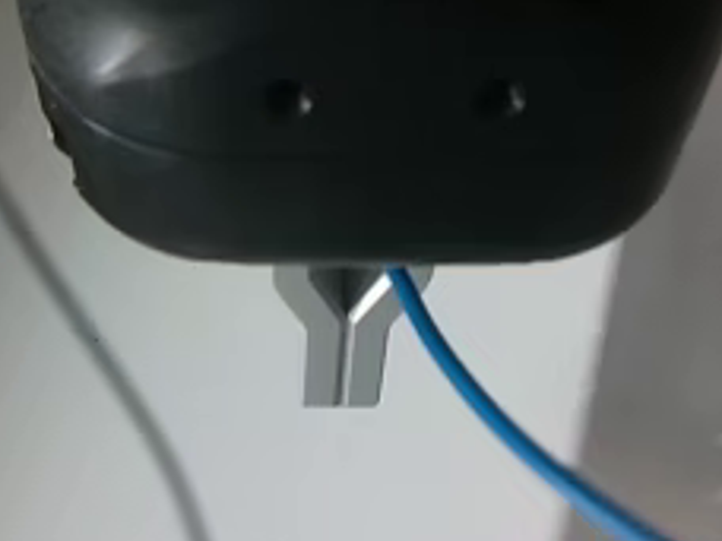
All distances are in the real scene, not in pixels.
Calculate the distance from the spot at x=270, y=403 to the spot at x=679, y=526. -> Around 16.5 centimeters, point to point.
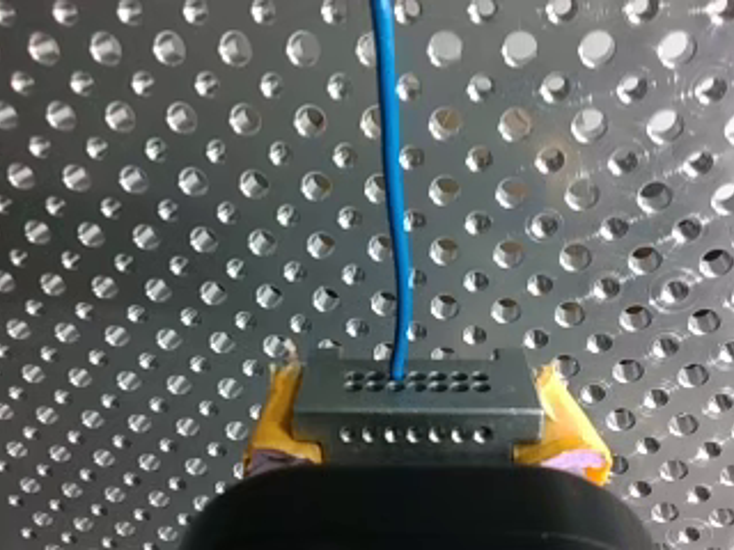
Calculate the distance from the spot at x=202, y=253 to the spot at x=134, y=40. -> Around 6.8 centimeters, point to point.
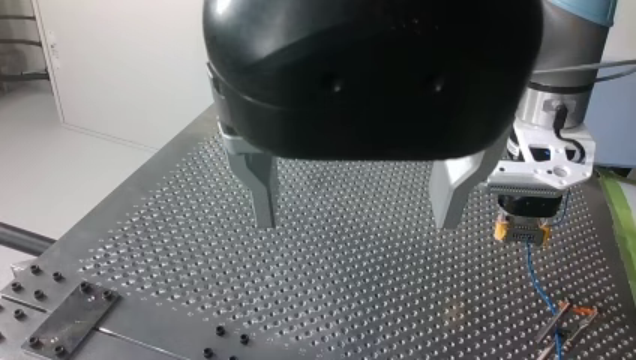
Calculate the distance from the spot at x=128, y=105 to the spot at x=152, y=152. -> Around 21.6 centimeters, point to point.
